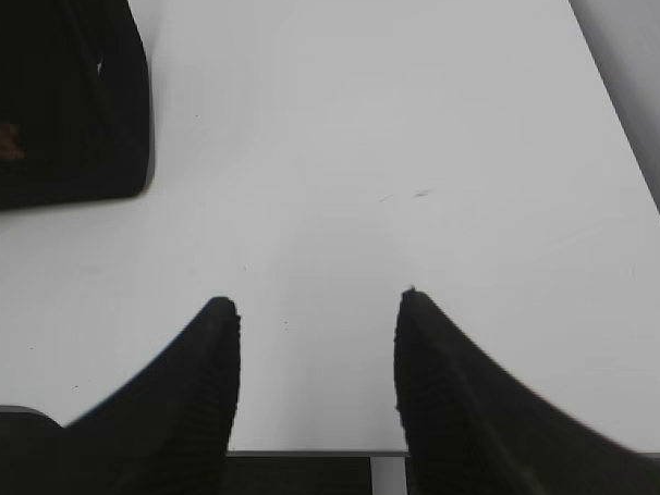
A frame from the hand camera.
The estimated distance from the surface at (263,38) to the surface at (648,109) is 14 inches.
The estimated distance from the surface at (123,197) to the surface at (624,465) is 15 inches.
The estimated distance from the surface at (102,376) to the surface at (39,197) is 5 inches.
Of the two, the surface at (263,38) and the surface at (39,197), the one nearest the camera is the surface at (39,197).
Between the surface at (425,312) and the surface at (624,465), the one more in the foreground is the surface at (624,465).
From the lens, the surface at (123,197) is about 15 inches away.
